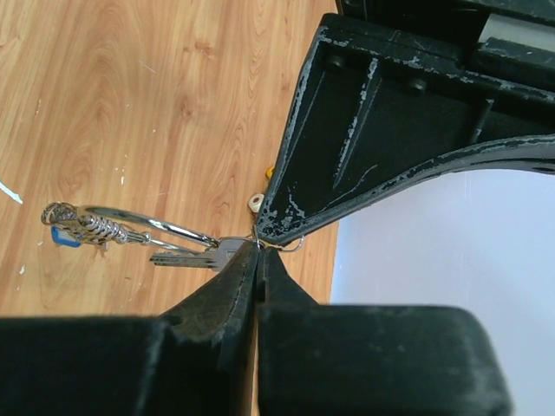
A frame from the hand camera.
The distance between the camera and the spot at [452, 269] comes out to 66.2 centimetres.
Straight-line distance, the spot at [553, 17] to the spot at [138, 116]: 38.6 centimetres.
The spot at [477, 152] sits 11.7 centimetres from the camera.
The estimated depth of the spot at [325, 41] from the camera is 12.6 centimetres.
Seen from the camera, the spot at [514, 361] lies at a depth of 58.5 centimetres.
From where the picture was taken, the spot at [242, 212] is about 54.5 centimetres away.
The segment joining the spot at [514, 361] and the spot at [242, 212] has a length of 48.7 centimetres.
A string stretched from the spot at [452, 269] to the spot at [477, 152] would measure 61.3 centimetres.
